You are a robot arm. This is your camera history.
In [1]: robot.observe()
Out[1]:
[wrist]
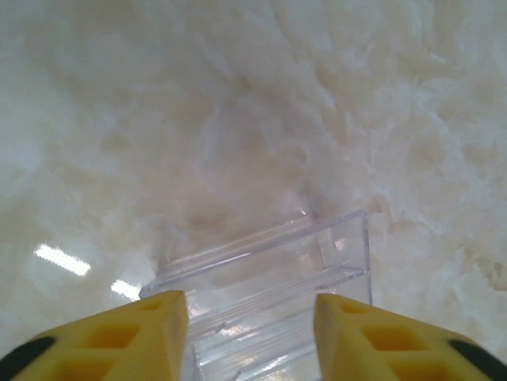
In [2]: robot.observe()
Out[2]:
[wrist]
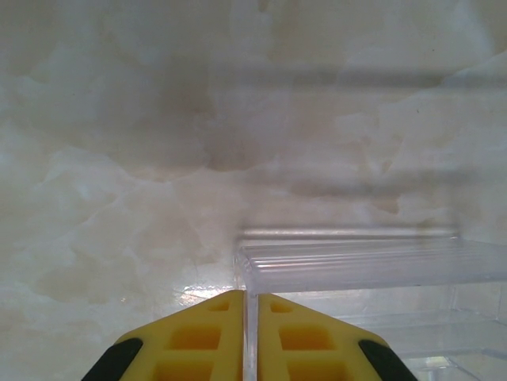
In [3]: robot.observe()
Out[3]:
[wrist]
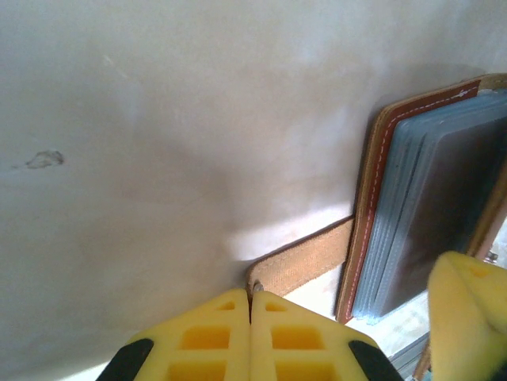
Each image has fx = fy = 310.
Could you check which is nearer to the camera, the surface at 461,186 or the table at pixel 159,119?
Looks like the table at pixel 159,119.
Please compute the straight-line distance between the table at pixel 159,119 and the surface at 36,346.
Somewhere around 0.058 m.
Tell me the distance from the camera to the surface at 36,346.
Looks like 0.069 m.
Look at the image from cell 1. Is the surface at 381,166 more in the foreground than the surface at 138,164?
No.
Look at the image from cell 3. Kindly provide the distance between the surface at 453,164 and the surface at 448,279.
Estimated: 0.037 m.
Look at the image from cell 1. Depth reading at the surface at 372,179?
Looks like 0.211 m.
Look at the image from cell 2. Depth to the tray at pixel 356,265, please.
Its depth is about 0.148 m.
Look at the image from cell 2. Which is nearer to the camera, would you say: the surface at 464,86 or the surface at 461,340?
It's the surface at 464,86.
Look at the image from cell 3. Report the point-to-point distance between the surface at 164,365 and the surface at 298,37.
0.073 m
